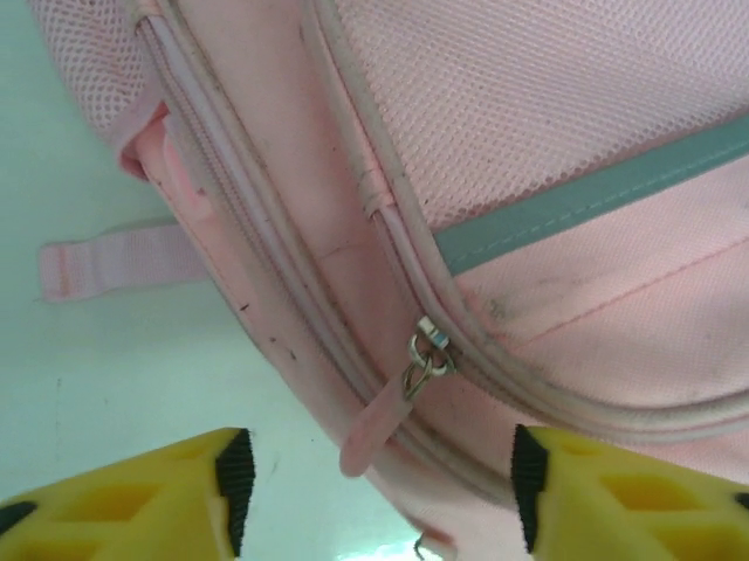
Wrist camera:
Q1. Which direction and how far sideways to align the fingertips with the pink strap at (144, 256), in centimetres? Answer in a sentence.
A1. Relative to the jaws, the side-to-side position of the pink strap at (144, 256) is 10.7 cm to the left.

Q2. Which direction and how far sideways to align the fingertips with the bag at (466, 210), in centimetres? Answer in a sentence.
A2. Relative to the jaws, the side-to-side position of the bag at (466, 210) is 1.7 cm to the right.

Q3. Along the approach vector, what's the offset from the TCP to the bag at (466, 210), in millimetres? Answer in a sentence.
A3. The approach depth from the fingertips to the bag at (466, 210) is about 25 mm.

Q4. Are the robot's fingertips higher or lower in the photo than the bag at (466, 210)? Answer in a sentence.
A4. The robot's fingertips are lower in the photo.

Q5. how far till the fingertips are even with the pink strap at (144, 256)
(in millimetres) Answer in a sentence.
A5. The along-axis distance from the fingertips to the pink strap at (144, 256) works out to 121 mm.

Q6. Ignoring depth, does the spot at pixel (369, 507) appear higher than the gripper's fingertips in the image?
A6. No.

